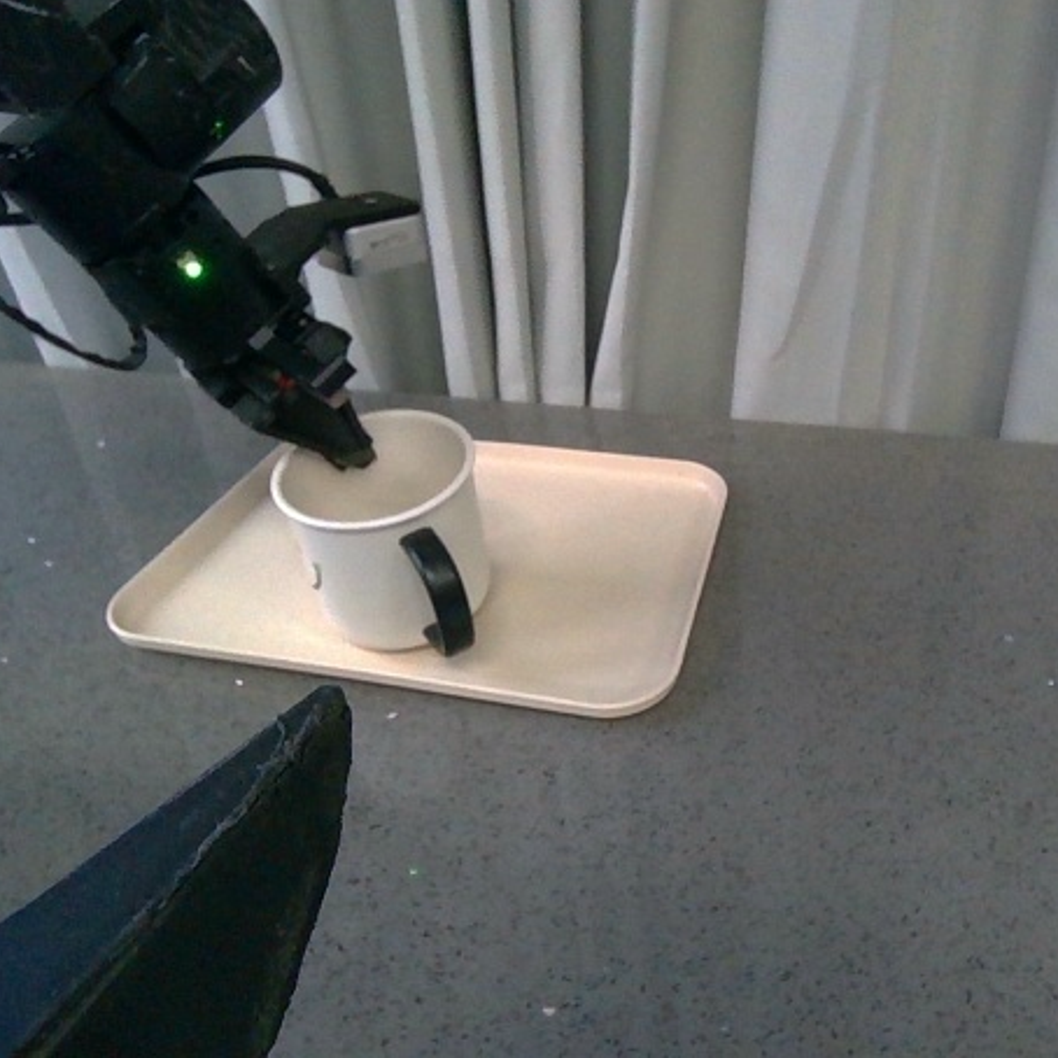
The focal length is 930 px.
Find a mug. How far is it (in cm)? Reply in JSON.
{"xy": [388, 532], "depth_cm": 41.4}
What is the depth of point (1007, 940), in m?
0.334
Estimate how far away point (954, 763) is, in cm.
40.5
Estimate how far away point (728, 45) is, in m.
0.543
